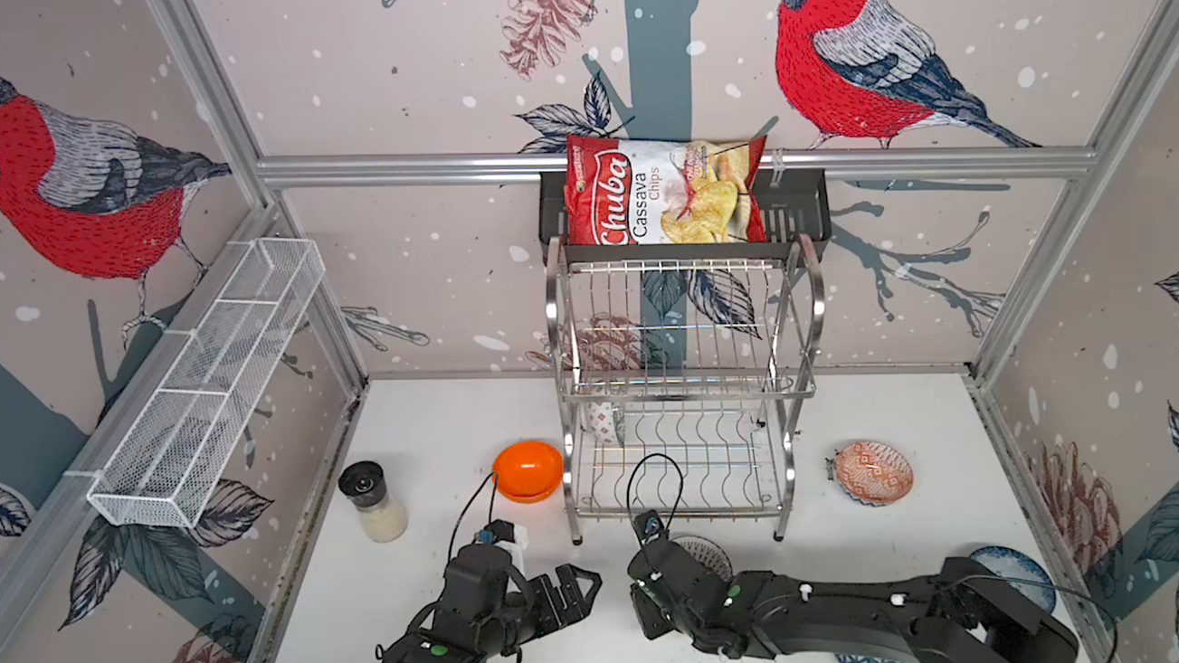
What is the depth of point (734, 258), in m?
0.927
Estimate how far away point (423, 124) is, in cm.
94.4
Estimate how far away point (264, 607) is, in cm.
99.4
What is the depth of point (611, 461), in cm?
103.8
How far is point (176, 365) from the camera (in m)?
0.756
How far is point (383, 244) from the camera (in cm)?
109.2
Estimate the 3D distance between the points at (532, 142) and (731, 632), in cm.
74.5
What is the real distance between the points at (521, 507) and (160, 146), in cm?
65.2
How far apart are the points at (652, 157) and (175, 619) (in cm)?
84.5
